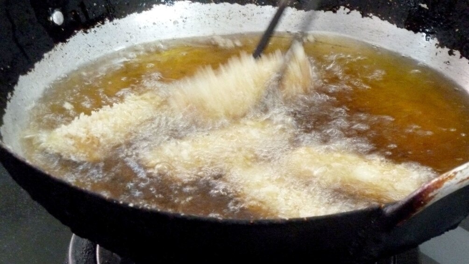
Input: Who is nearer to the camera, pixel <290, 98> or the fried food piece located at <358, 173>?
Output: The fried food piece located at <358, 173>
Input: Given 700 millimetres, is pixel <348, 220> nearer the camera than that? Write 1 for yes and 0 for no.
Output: 1
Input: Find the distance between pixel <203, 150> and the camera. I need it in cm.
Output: About 53.0 centimetres
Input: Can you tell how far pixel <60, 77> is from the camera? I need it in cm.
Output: About 63.8 centimetres
